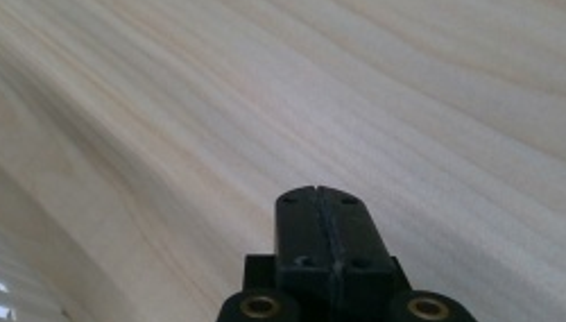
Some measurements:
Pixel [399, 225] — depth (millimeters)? 143 millimeters
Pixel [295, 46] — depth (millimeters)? 179 millimeters
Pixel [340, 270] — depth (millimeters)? 75 millimeters
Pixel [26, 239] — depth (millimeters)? 167 millimeters
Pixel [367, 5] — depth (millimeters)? 180 millimeters
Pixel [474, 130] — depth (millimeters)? 151 millimeters
